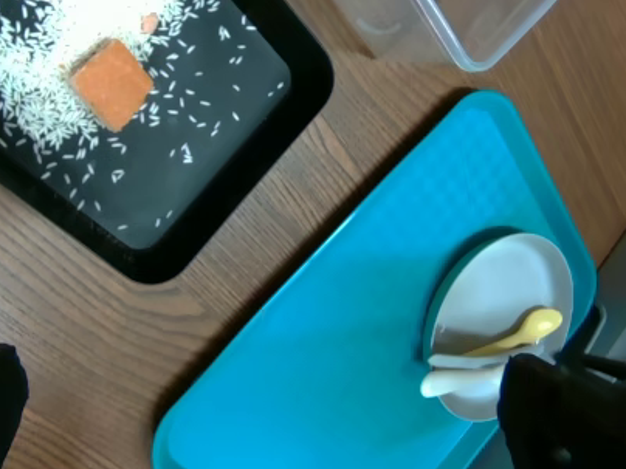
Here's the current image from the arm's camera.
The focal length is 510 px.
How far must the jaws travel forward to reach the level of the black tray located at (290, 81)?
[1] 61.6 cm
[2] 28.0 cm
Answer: 2
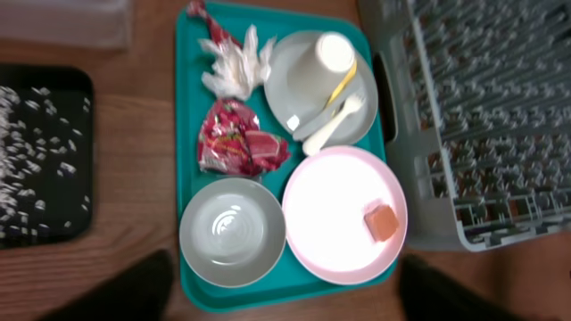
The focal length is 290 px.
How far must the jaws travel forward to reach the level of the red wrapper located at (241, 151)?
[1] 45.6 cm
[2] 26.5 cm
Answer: 2
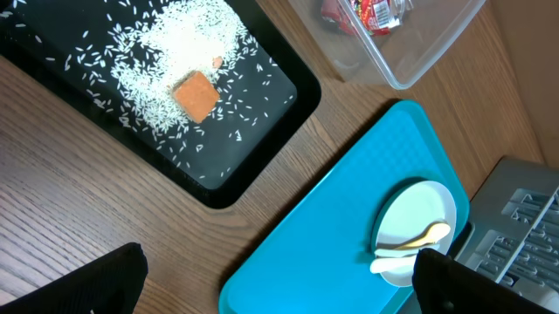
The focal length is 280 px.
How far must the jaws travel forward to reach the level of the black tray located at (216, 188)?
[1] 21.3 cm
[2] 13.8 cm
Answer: 1
